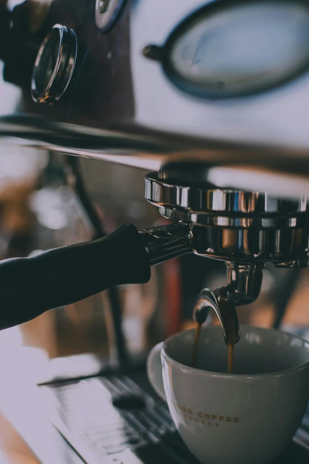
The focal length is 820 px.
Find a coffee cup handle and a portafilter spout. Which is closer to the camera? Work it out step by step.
Coffee cup handle: pixel (156, 371), depth ≈ 57.3 cm
Portafilter spout: pixel (221, 311), depth ≈ 50.4 cm
Compare the depths: 50.4 < 57.3
Answer: portafilter spout
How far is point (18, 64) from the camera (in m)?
0.541
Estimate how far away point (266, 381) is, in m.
0.493
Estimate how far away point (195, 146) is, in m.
0.359
